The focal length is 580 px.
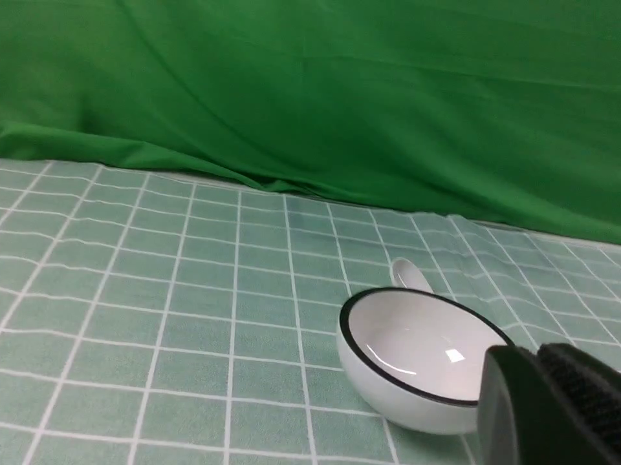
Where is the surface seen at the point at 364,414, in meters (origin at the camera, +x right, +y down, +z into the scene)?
(0.033, 0.113, 0.361)

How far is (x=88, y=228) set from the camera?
1.611 ft

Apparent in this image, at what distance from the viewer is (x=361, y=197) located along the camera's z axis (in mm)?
657

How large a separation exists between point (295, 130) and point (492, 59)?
0.219 m

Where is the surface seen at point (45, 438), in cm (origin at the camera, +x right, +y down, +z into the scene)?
(-13.5, 10.5, 29.6)

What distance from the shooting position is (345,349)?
0.335 m

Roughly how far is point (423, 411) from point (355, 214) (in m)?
0.343

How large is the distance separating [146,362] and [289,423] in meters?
0.097

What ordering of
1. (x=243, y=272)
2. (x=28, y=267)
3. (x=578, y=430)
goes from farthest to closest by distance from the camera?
(x=243, y=272) → (x=28, y=267) → (x=578, y=430)

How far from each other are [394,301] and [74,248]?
0.830ft

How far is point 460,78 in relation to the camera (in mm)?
625

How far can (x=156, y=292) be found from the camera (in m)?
0.431

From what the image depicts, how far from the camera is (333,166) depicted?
2.145 ft

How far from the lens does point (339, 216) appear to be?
2.040ft

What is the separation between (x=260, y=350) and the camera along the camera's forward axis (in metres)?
0.395

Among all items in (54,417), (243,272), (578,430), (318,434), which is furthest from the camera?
(243,272)

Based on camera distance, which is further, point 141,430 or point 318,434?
point 318,434

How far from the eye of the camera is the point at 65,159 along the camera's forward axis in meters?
0.601

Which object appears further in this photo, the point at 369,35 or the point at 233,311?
the point at 369,35

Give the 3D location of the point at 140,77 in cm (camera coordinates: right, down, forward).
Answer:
(-17.5, -16.0, 60.4)

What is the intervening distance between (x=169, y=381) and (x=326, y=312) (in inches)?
5.68

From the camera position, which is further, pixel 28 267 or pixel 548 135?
pixel 548 135

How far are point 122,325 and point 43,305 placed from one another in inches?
2.15
